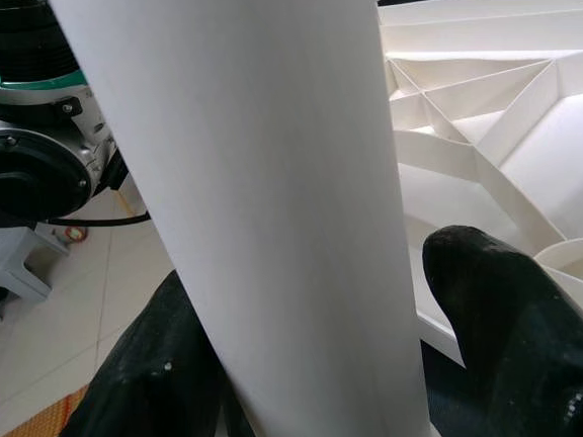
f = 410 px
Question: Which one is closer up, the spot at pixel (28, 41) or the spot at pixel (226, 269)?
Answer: the spot at pixel (226, 269)

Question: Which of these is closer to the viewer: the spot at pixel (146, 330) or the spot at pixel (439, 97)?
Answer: the spot at pixel (146, 330)

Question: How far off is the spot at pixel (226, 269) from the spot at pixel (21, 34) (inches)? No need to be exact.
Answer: approx. 8in

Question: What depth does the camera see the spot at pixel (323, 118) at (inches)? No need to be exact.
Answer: approx. 2in

